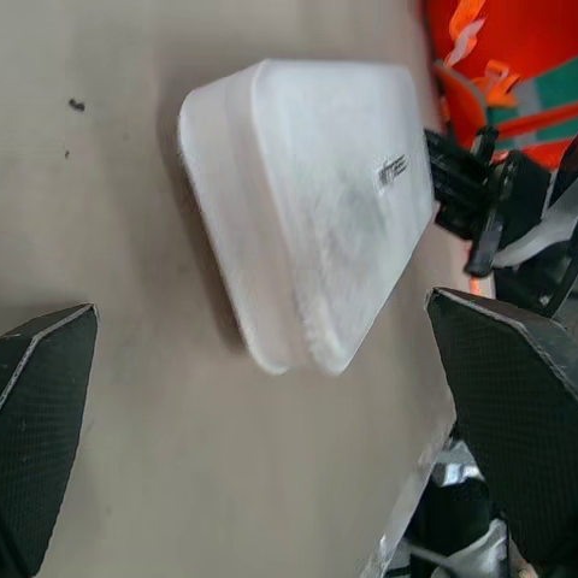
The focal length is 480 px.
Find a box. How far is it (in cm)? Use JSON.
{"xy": [316, 205], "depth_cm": 12.2}
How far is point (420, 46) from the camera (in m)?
0.403
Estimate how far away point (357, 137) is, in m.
0.152
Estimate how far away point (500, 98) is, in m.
0.413
